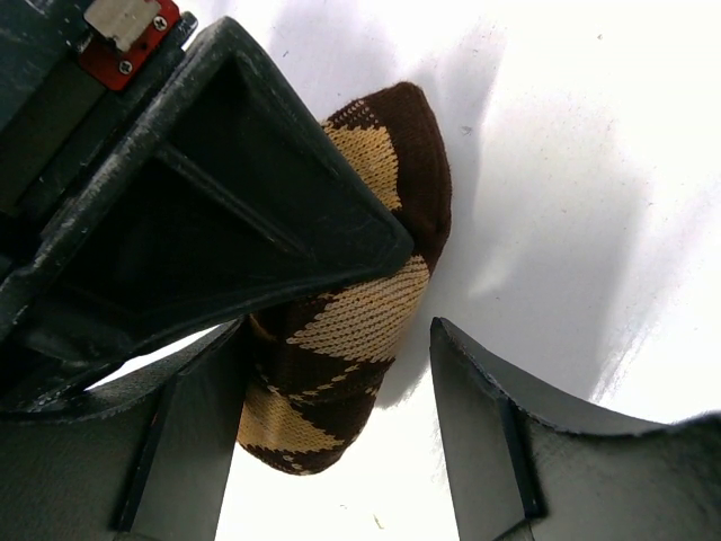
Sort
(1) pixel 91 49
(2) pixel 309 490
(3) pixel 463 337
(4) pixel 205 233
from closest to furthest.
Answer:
(1) pixel 91 49, (4) pixel 205 233, (3) pixel 463 337, (2) pixel 309 490

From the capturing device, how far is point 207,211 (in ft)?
0.286

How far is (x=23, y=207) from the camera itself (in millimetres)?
73

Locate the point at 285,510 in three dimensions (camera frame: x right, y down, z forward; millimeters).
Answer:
(-31, 99, 183)

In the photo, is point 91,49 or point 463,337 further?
point 463,337

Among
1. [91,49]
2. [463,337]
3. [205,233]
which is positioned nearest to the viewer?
[91,49]

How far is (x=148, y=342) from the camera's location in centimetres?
8.7

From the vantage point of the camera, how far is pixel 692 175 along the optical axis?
0.392 ft

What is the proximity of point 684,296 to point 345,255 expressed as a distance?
0.096 m

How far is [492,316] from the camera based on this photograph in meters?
0.144

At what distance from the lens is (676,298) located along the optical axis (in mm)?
123

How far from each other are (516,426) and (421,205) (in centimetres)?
7.2

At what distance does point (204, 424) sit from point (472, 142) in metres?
0.114

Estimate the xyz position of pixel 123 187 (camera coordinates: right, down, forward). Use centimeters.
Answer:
(-3.8, -1.4, 7.0)

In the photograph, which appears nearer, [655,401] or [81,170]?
[81,170]

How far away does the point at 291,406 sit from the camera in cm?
13.0

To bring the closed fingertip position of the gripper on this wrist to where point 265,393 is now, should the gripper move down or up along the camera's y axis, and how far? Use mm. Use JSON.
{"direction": "down", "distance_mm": 19}

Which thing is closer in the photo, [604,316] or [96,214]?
[96,214]

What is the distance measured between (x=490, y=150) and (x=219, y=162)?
0.092 metres

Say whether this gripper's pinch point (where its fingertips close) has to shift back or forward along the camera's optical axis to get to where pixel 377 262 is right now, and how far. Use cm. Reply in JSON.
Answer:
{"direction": "back", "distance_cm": 3.3}

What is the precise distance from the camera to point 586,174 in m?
0.130

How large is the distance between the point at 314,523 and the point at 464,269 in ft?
0.392

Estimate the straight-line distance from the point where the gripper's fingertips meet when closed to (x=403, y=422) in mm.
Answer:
43

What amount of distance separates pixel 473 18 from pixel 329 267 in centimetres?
9.7

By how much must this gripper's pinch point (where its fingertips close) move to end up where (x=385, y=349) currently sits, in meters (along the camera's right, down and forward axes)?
(0.014, 0.005, -0.017)

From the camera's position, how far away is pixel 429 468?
15.6 cm

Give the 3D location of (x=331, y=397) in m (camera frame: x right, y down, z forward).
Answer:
(-0.008, 0.036, 0.129)
